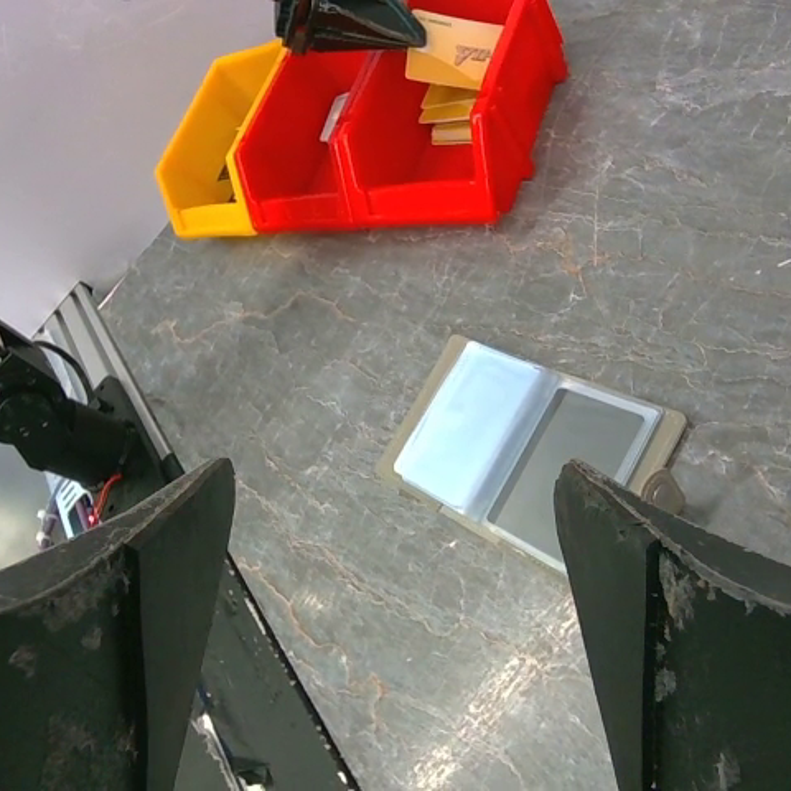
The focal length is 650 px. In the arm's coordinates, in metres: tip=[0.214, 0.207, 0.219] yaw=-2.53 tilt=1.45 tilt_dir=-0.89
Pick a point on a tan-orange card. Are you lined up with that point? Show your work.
Tan-orange card: at (454, 58)
Where the gripper would land if it went straight down: (617, 629)
Gap right in the image: about -0.028 m
Gap up in the image: about 0.385 m
Image right, in the arm's axes = (cos(yaw), sin(yaw)) = (cos(-2.53), sin(-2.53)) = (-0.819, -0.574)
Image up, in the arm's axes = (-sin(yaw), cos(yaw)) = (0.574, -0.819)
Move = gap right * image right + gap up * image up = -0.028 * (-0.819, -0.574) + 0.385 * (0.574, -0.819) = (0.244, -0.299) m
New position = tip + move = (0.214, 0.207) + (0.244, -0.299) = (0.458, -0.092) m
Length of the move = sqrt(0.244^2 + (-0.299)^2) = 0.386 m
Lined up (within 0.02 m)? 0.386 >= 0.02, so no
